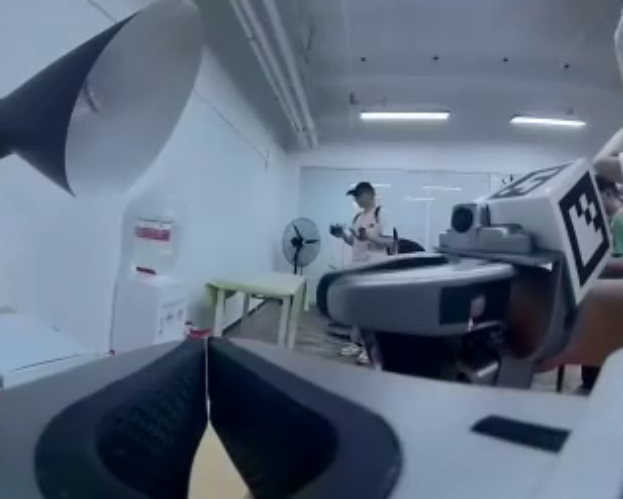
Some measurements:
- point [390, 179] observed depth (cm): 490.4
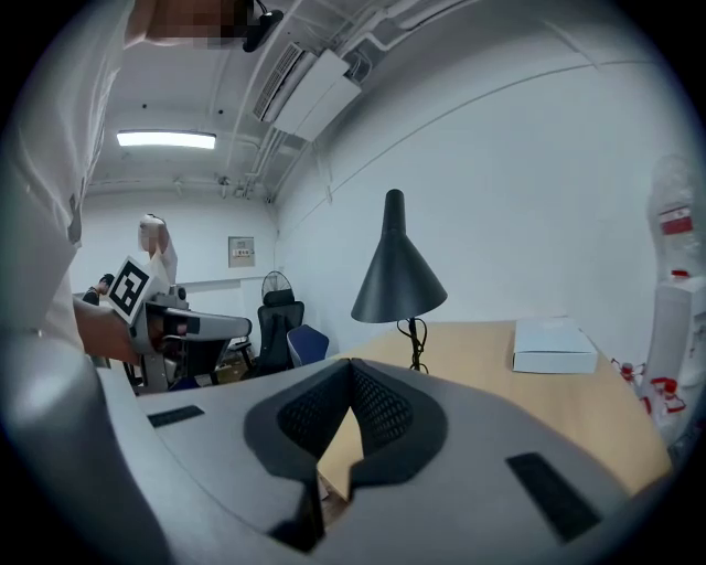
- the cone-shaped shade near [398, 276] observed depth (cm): 22.3
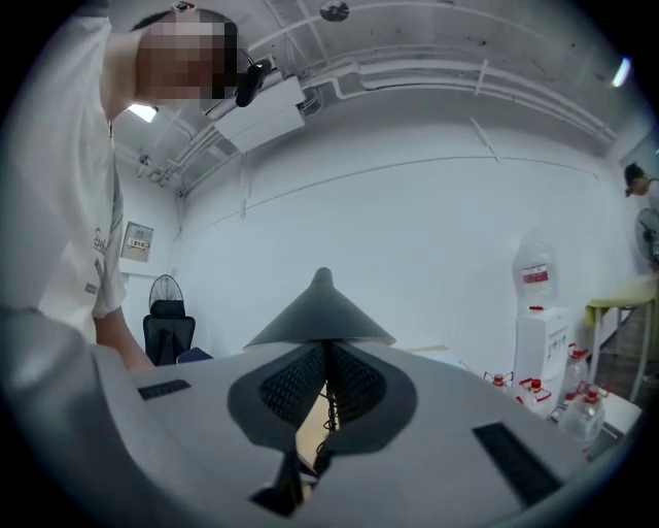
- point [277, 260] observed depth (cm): 128.7
